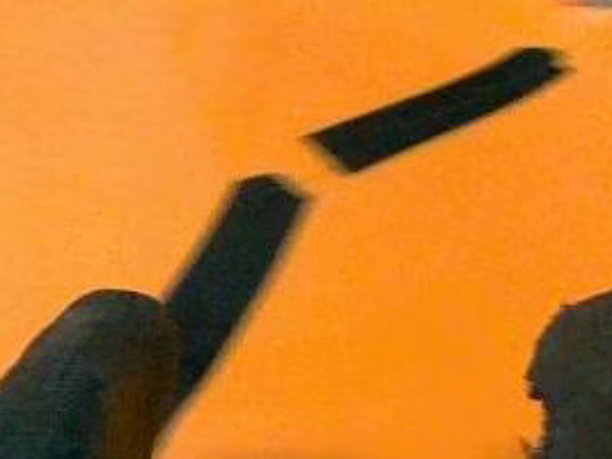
**Question:** Next, the distance between the surface at <388, 60> and the surface at <152, 363>. A rough figure will do.
**Answer:** 7 inches

**Question:** Which of the surface at <237, 168> and the surface at <388, 60> is the camera farther from?
**Answer:** the surface at <388, 60>

**Question:** Say the depth of the surface at <480, 33>. A rough figure will do.
**Answer:** 10 inches

**Question:** Which is the far one, the surface at <306, 17> or the surface at <37, 375>?
**Answer:** the surface at <306, 17>

**Question:** Could you check if the surface at <152, 363> is closer to the camera than 8 inches? Return a boolean.
**Answer:** true

**Question:** Find the depth of the surface at <113, 315>. A rough figure will do.
**Answer:** 4 inches

